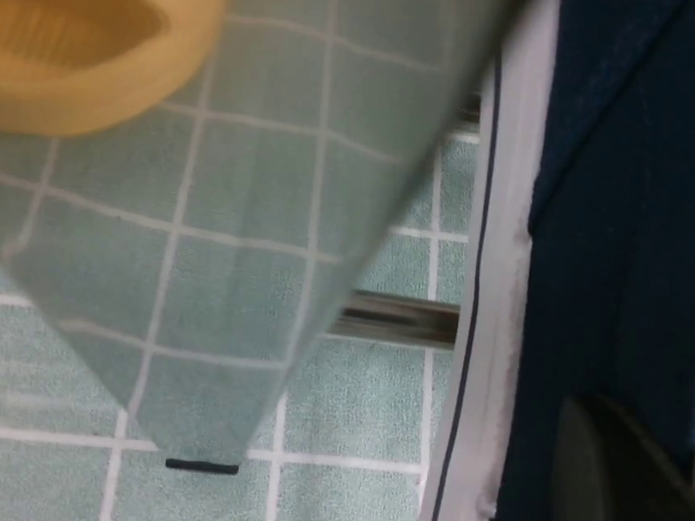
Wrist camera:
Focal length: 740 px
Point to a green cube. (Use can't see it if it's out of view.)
can't see it
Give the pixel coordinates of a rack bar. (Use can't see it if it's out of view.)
396,319
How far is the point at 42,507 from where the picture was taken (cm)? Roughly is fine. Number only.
21
